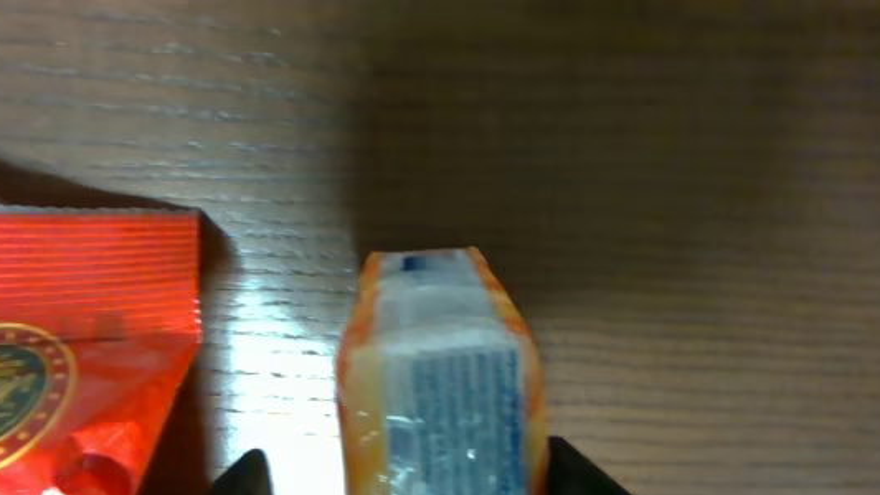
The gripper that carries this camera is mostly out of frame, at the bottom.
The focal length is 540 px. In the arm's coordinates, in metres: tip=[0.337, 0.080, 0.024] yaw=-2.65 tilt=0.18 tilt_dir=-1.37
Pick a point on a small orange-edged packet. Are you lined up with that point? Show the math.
Small orange-edged packet: at (441, 406)
Where the gripper would land: (393, 491)
Offset right in the image ~ 0.007 m
Offset up in the image ~ 0.025 m
Image right, in the arm's axes = (cos(yaw), sin(yaw)) = (cos(-2.65), sin(-2.65)) = (-0.882, -0.472)
Image up, in the arm's axes = (-sin(yaw), cos(yaw)) = (0.472, -0.882)
Move = offset right * image right + offset up * image up = 0.007 * (-0.882, -0.472) + 0.025 * (0.472, -0.882) = (0.006, -0.025) m
Goal = tip + move = (0.337, 0.080) + (0.006, -0.025) = (0.343, 0.055) m
Length of the move = sqrt(0.006**2 + (-0.025)**2) = 0.026 m
Lined up (within 0.02 m)? 0.026 >= 0.02, so no
